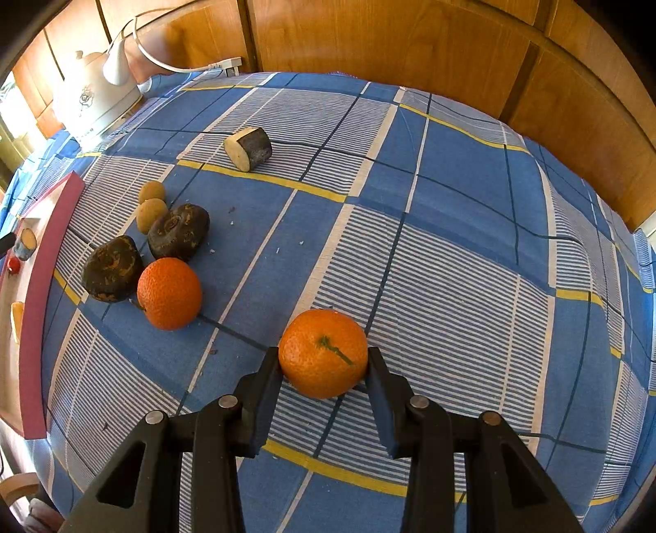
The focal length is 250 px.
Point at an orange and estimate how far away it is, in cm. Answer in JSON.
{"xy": [323, 353], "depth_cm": 10.2}
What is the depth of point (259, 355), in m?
0.13
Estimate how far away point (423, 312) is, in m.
0.14
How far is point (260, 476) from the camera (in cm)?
10.1
